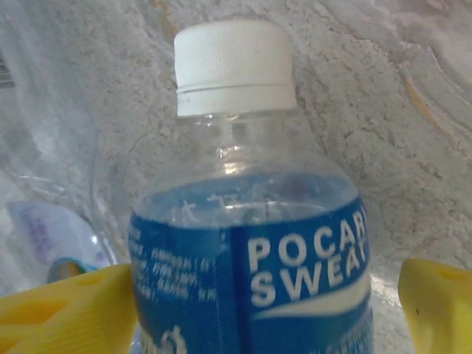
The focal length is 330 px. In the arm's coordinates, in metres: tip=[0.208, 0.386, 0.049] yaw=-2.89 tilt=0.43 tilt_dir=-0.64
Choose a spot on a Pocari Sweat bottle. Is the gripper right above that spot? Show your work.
Pocari Sweat bottle: at (249, 263)
Going straight down, the gripper lands at: (270, 277)
Offset right in the picture ~ 0.004 m
Offset up in the picture ~ 0.018 m
Picture right, in the arm's axes = (cos(yaw), sin(yaw)) = (cos(-2.89), sin(-2.89)) = (-0.969, -0.249)
Picture up, in the arm's axes = (-sin(yaw), cos(yaw)) = (0.249, -0.969)
Move = offset right * picture right + offset up * picture up = 0.004 * (-0.969, -0.249) + 0.018 * (0.249, -0.969) = (0.001, -0.018) m
Goal = tip + move = (0.208, 0.386) + (0.001, -0.018) = (0.209, 0.368) m
Distance to move = sqrt(0.001**2 + (-0.018)**2) = 0.018 m
Lined up (within 0.02 m)? 0.018 < 0.02, so yes
